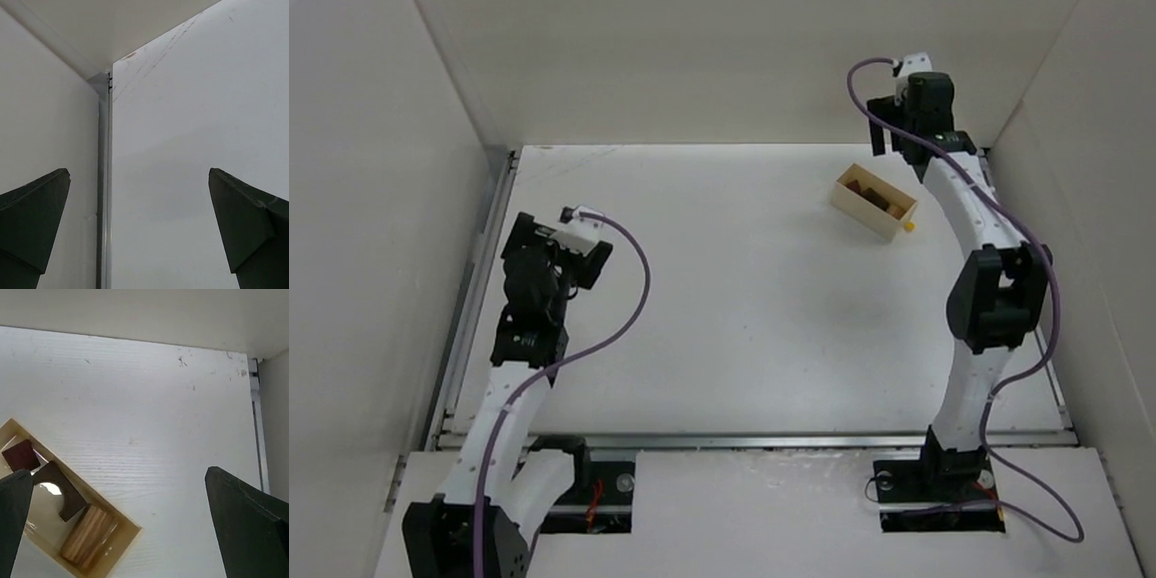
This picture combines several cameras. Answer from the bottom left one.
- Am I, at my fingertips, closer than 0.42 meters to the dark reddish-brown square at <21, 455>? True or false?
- True
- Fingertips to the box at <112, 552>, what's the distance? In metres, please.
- Roughly 0.194 meters
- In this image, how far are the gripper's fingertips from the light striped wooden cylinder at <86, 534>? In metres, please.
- Roughly 0.191 meters
